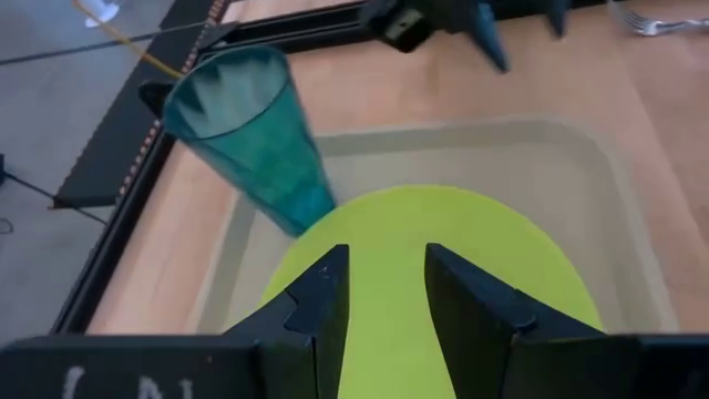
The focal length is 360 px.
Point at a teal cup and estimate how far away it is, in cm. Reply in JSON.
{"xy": [233, 111], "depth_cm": 27.9}
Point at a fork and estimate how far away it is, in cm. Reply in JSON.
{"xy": [646, 27], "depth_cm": 37.7}
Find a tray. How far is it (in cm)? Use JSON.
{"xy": [527, 161], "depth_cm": 32.4}
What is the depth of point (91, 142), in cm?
205.8
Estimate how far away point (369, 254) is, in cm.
31.2
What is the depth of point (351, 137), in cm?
37.4
